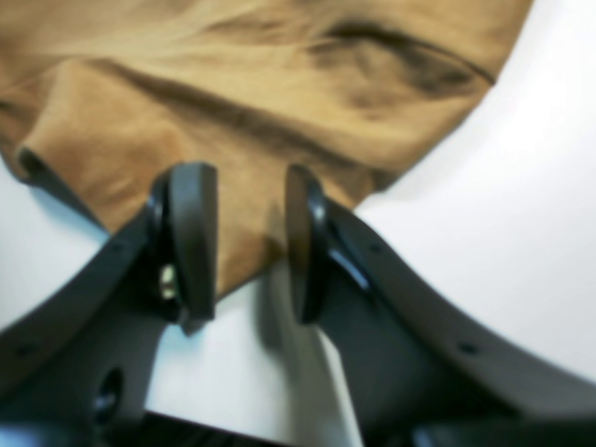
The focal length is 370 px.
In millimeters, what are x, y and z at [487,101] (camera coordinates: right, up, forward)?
(55, 36, 118)

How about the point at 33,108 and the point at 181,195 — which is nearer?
the point at 181,195

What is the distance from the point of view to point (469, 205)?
11.5cm

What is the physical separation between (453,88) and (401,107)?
0.016m

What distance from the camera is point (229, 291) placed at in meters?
0.119

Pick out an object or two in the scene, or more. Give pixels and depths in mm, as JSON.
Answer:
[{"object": "t-shirt", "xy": [220, 64], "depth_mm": 118}]

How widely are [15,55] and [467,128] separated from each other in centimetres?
16.6

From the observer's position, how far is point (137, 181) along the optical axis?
11.7cm

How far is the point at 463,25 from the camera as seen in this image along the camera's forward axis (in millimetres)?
112

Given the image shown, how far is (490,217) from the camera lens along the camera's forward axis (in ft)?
0.373

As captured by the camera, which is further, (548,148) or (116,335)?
(548,148)

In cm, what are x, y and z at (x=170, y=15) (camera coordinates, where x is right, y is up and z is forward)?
(-4.5, 7.3, 12.6)

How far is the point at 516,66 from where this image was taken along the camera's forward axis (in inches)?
4.68

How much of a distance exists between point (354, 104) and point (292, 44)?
0.028m

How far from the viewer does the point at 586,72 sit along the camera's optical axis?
0.116 meters

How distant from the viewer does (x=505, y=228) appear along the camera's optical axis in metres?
0.113

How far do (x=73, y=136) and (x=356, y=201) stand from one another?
93 mm

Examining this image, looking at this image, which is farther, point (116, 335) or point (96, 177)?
point (96, 177)
